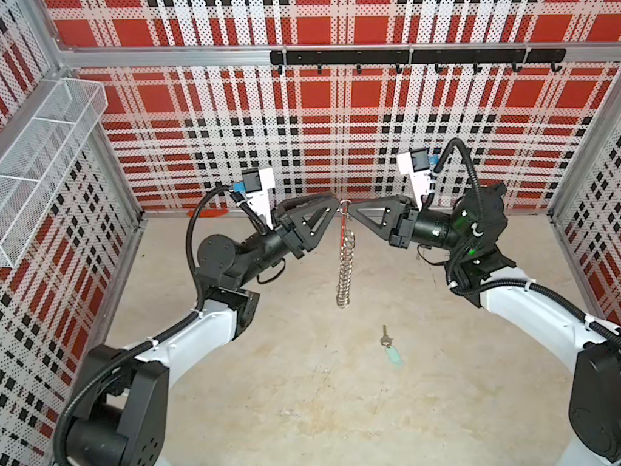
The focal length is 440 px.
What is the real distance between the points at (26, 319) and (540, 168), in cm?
124.0
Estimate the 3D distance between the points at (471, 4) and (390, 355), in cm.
72.8
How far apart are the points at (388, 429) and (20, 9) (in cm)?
105.7
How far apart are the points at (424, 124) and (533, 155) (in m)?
0.31
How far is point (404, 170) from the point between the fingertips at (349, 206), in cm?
10.3
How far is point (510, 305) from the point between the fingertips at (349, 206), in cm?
27.9
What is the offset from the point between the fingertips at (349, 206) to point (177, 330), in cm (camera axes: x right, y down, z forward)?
-22.4, 17.2, -15.2
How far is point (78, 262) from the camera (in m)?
1.01
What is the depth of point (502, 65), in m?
0.96
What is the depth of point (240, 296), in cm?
68.6
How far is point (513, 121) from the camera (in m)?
1.08
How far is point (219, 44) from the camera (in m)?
0.92
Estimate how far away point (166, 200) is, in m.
1.28
